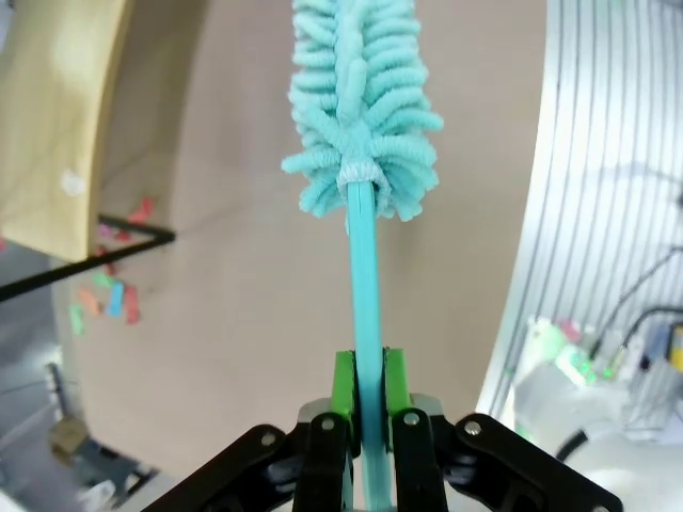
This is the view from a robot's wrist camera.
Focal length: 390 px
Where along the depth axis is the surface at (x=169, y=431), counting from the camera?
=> 50.7 centimeters, roughly.
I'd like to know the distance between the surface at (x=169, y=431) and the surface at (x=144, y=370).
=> Looks like 10.4 centimeters.
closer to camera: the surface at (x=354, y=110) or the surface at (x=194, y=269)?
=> The surface at (x=354, y=110) is nearer the lens.
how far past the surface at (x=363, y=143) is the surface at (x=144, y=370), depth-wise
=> Around 35.5 centimeters deeper.
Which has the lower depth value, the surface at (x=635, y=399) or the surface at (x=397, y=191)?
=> The surface at (x=397, y=191) is in front.
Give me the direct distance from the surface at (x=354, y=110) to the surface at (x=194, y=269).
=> I'd say 37.0 centimeters.
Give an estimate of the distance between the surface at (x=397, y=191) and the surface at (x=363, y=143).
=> They're about 2.4 centimeters apart.
